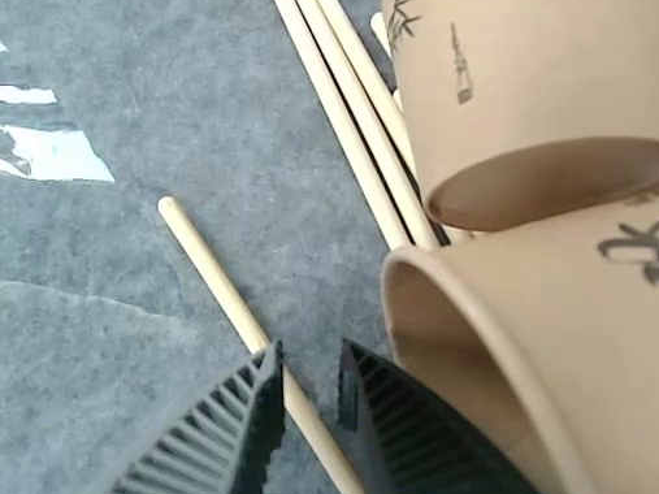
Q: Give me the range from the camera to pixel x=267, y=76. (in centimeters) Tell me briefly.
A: From the lens, pixel x=267, y=76 is about 17.3 cm away.
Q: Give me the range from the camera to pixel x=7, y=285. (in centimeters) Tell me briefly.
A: From the lens, pixel x=7, y=285 is about 15.8 cm away.
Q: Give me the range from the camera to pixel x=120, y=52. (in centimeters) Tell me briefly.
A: From the lens, pixel x=120, y=52 is about 17.8 cm away.
